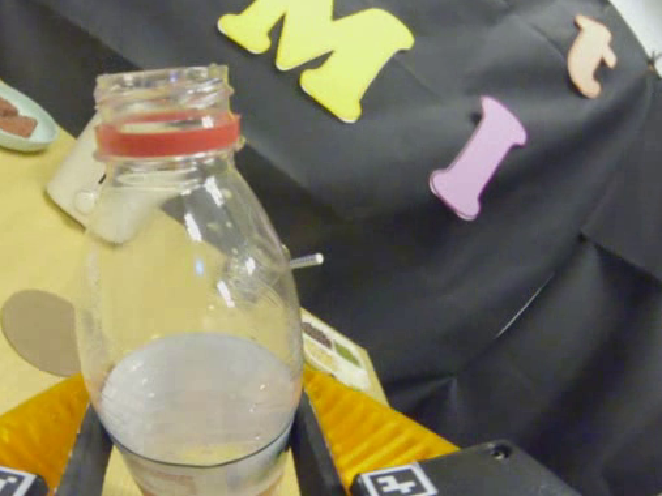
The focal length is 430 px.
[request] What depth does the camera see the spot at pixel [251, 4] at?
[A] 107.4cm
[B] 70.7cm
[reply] [B] 70.7cm
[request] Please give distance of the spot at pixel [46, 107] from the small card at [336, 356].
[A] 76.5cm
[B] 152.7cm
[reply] [A] 76.5cm
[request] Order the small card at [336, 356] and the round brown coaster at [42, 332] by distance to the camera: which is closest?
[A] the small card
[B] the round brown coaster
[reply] [B] the round brown coaster
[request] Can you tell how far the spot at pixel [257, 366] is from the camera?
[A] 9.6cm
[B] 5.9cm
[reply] [A] 9.6cm
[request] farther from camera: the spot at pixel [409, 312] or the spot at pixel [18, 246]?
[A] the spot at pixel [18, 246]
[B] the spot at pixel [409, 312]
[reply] [B] the spot at pixel [409, 312]
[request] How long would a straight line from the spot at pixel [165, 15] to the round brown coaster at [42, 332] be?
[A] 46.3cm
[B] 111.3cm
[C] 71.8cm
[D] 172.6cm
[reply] [C] 71.8cm
